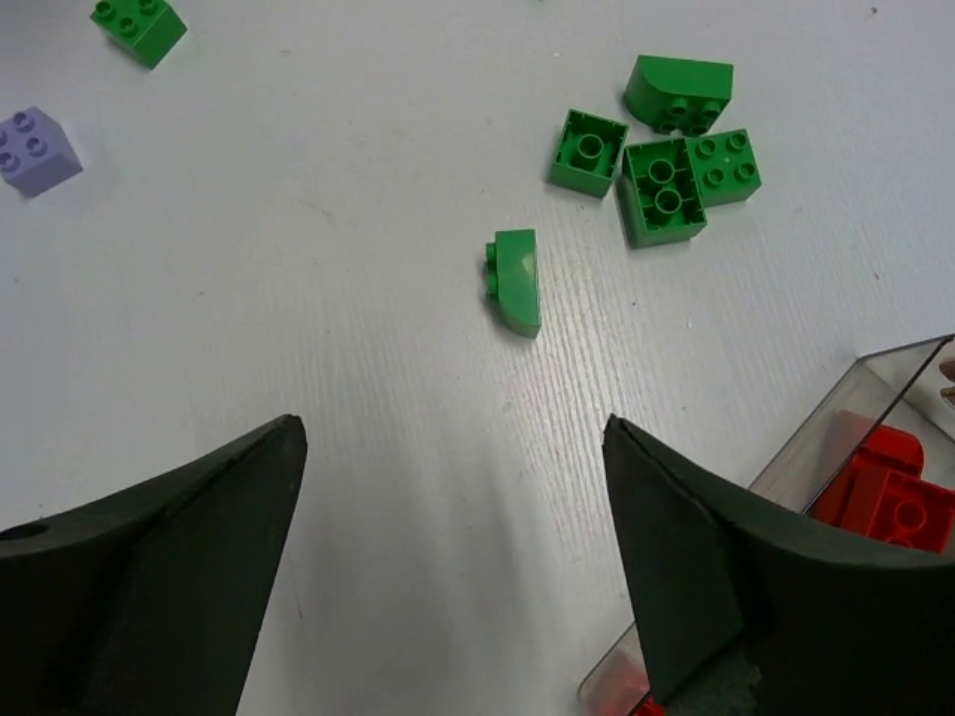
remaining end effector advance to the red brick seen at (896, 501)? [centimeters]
Still 2.9 centimeters.
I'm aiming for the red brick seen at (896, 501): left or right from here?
Going by the photo, right.
